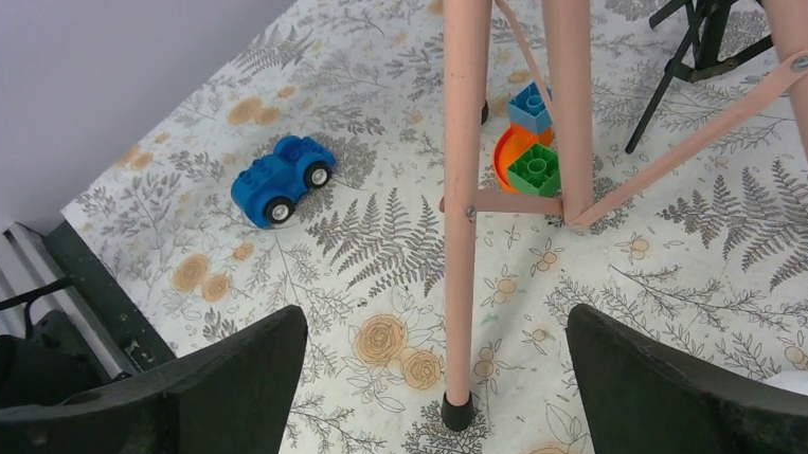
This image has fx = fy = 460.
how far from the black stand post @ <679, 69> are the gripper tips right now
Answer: Approximately 31.7 centimeters.
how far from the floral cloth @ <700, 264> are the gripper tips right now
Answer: Approximately 22.3 centimeters.
